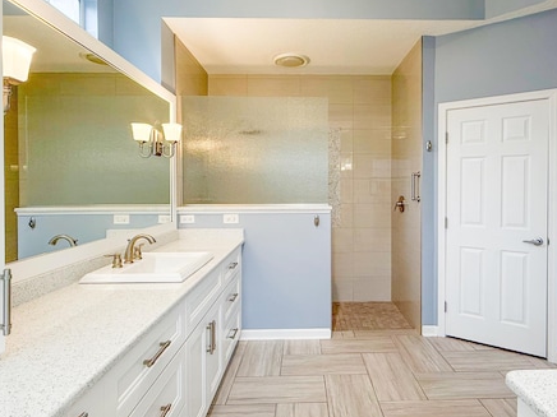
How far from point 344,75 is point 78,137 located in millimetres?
3004

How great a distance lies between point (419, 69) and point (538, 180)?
50.8 inches

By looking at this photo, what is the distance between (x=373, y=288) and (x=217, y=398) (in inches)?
92.2

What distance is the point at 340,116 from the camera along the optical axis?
3.84 m

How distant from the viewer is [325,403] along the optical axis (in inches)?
82.4

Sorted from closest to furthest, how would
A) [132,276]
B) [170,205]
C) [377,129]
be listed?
[132,276] → [170,205] → [377,129]

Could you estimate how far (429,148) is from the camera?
9.33 ft

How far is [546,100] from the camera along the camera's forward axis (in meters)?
2.36

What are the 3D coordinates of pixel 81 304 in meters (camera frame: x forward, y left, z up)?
(1.37, 0.77, -0.37)

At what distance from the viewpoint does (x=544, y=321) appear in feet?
8.18

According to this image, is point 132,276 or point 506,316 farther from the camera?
point 506,316

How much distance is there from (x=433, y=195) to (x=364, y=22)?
1541 millimetres

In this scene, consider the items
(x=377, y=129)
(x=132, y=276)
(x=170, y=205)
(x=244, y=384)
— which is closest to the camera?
(x=132, y=276)

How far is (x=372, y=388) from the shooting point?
223cm

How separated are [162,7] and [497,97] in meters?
2.67

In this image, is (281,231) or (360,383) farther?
(281,231)

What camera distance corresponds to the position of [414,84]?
299 cm

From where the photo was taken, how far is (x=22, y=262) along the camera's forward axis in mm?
1378

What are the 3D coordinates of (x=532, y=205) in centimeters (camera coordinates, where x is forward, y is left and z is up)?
(246, -190, 3)

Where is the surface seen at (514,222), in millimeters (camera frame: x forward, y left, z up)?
(2553, -1824, -102)

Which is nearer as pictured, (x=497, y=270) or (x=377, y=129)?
(x=497, y=270)

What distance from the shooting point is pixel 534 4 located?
222cm

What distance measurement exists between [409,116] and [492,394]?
90.2 inches
